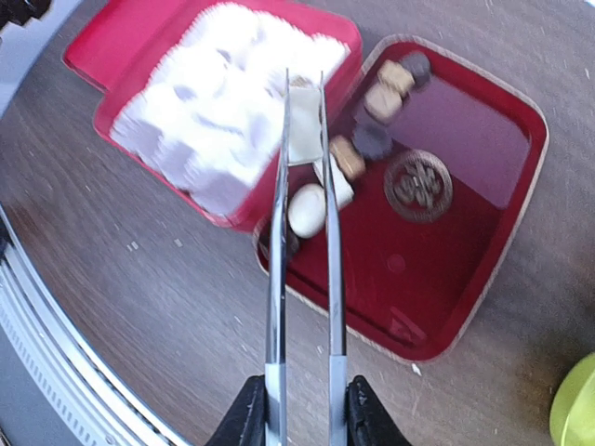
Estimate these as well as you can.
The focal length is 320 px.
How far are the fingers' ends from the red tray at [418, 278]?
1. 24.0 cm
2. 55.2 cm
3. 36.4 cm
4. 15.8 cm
4

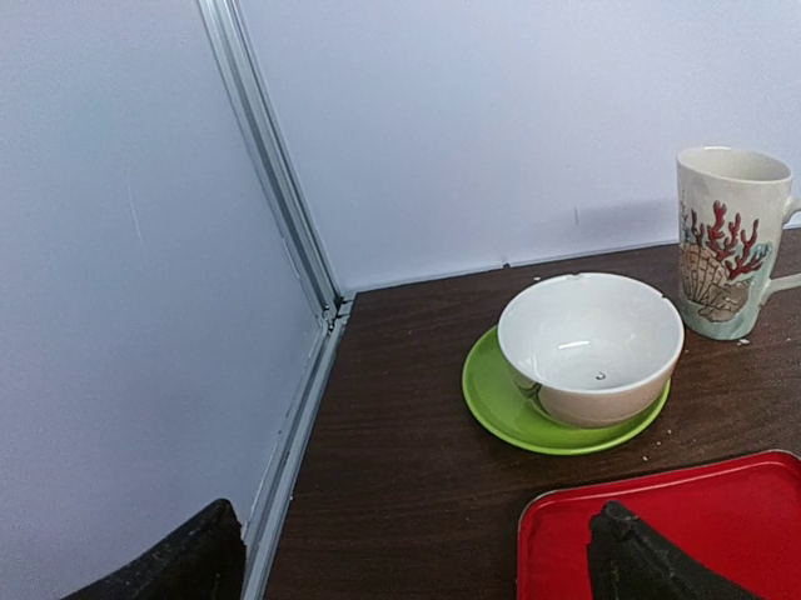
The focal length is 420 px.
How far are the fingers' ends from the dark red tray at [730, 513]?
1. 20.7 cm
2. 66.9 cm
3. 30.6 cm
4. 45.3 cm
1

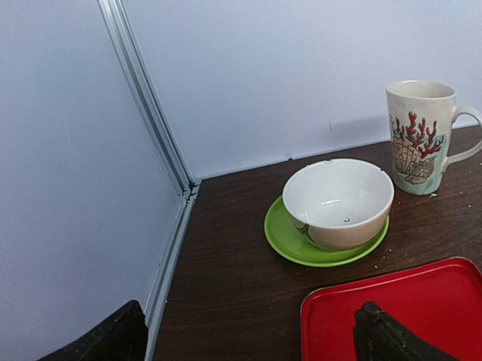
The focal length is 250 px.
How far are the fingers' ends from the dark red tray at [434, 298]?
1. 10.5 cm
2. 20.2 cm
2

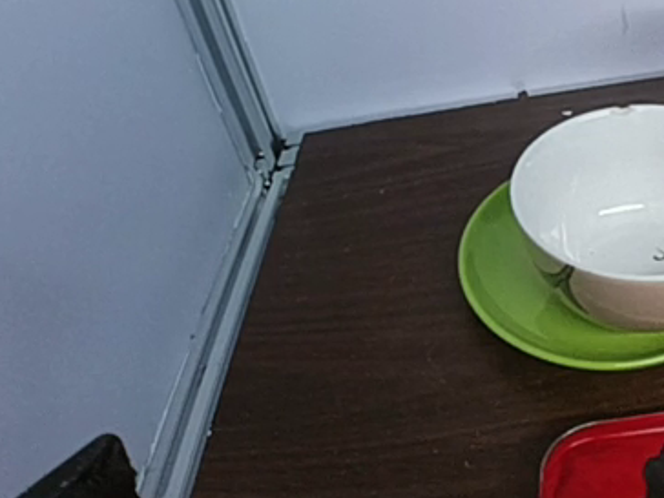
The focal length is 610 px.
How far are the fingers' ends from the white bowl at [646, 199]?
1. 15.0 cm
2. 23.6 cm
2

